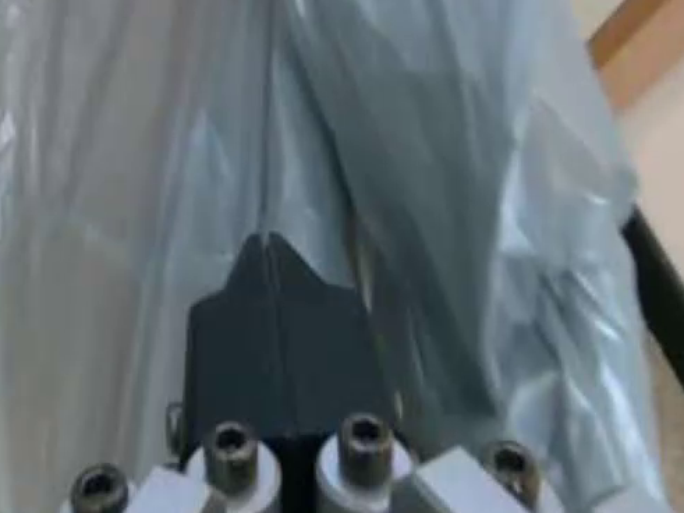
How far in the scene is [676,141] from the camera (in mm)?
737

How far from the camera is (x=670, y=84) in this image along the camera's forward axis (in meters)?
0.722

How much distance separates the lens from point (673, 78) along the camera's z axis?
0.719 m

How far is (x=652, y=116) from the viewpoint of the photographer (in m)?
0.746
